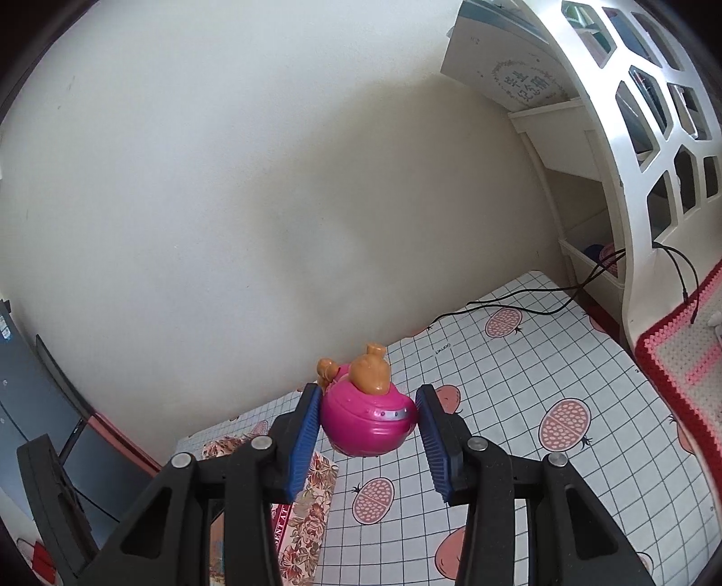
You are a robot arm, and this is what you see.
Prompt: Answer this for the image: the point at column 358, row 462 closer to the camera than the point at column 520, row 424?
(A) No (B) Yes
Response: A

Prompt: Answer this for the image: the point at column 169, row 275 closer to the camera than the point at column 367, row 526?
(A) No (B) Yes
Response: A

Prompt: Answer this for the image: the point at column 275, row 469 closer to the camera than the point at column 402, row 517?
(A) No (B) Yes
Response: B

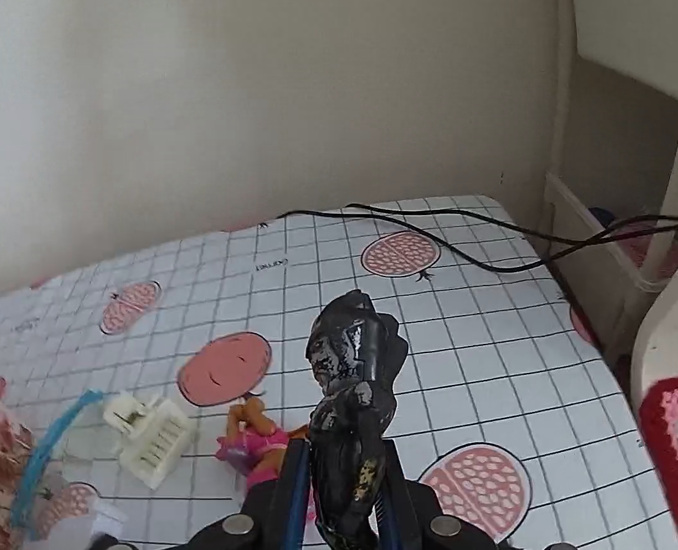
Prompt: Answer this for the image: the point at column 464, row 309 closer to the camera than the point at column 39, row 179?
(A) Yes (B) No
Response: A

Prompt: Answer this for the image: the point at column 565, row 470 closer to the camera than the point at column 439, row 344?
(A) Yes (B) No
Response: A

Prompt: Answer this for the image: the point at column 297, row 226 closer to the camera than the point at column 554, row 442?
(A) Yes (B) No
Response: B

